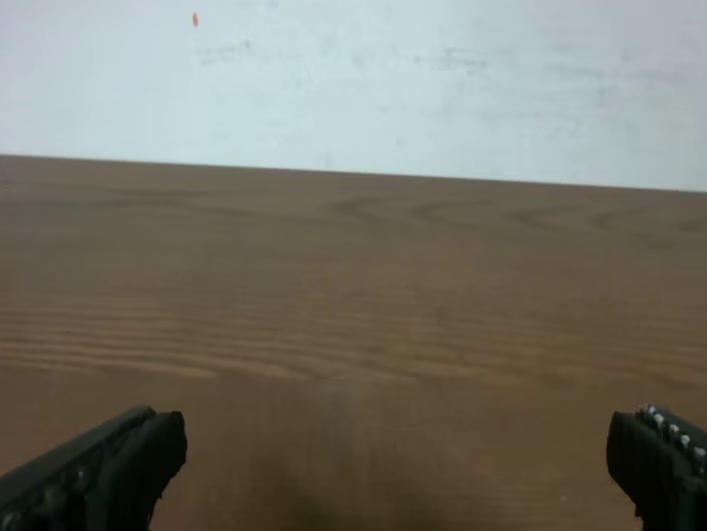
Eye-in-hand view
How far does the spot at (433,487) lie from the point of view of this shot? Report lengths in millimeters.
257 mm
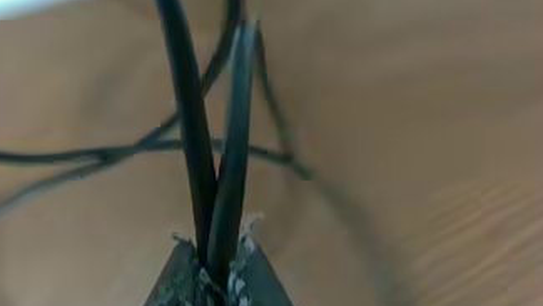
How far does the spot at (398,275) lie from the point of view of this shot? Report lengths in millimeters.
338 mm
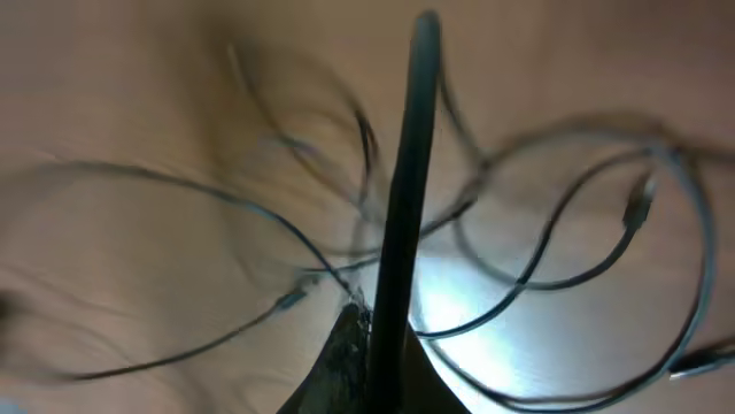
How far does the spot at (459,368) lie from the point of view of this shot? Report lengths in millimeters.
299 mm
